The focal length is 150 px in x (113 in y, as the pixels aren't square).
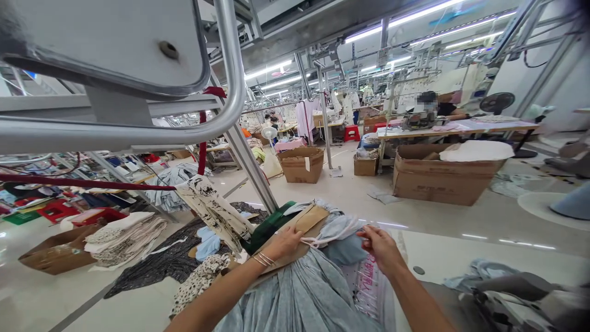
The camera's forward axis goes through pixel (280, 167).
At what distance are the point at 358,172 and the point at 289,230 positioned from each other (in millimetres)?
1937

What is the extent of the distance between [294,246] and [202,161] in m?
0.456

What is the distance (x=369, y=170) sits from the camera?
2.033 metres

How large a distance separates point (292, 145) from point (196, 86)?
121.69 inches

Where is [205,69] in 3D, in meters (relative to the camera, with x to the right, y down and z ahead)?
(-0.083, -0.144, 0.161)

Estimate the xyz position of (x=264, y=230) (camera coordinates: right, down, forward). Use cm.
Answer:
(-7.5, 40.1, 69.3)

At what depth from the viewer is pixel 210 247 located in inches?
60.13

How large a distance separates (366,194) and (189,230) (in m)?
2.398

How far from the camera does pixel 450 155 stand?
1478mm

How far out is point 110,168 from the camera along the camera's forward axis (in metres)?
1.589

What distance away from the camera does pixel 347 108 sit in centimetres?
414.6

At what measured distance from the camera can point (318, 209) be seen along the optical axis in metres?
0.618

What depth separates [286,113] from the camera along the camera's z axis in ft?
15.155

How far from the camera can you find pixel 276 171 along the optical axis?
104.35 inches

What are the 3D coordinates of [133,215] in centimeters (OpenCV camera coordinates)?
(-214.3, 94.1, 211.2)

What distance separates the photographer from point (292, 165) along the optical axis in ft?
6.753
